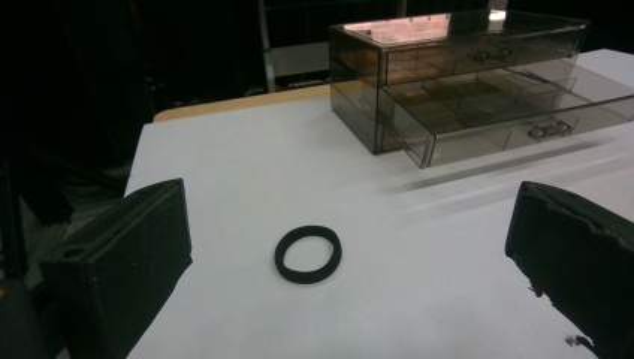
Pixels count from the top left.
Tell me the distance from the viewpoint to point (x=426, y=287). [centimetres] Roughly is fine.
20cm

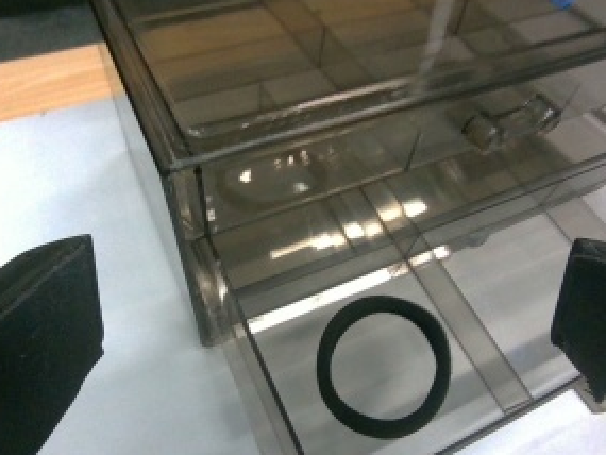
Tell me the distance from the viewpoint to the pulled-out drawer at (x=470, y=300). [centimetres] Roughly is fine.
22cm

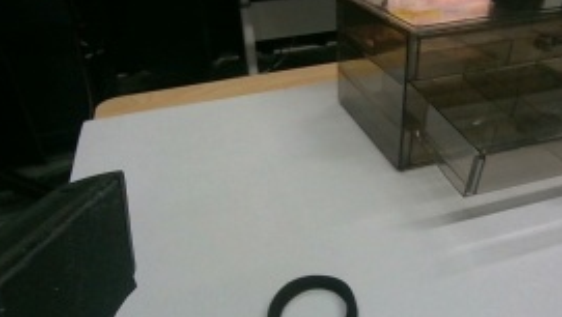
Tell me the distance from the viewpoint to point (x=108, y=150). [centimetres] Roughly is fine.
40cm

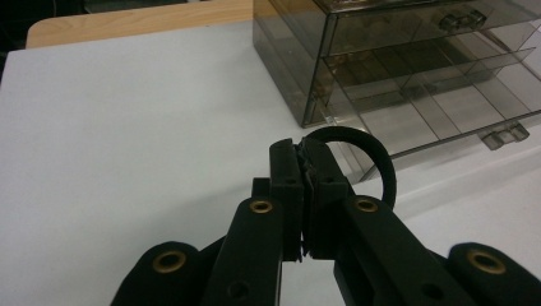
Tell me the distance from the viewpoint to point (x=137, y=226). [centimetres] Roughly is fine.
19cm

